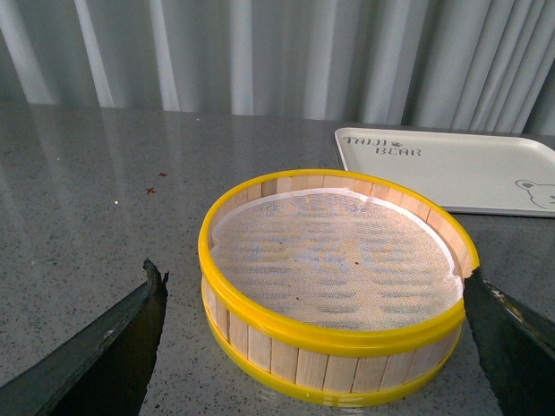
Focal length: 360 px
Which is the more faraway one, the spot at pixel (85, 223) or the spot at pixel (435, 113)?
The spot at pixel (435, 113).

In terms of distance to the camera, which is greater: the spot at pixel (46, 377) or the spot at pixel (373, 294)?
The spot at pixel (373, 294).

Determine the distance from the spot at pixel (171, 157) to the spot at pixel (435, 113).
53.2 cm.

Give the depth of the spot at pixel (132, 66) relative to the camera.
72.7 cm.

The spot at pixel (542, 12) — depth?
61.6 cm.

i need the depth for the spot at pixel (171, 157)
55.3 cm.

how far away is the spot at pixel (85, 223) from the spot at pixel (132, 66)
45.5 cm.

